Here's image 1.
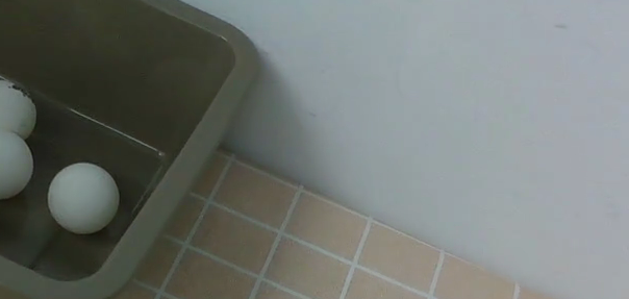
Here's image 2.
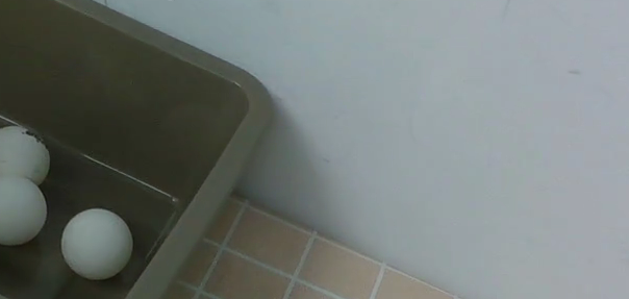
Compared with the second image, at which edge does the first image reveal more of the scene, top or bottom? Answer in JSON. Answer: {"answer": "bottom"}
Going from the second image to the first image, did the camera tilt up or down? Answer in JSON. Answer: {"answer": "down"}
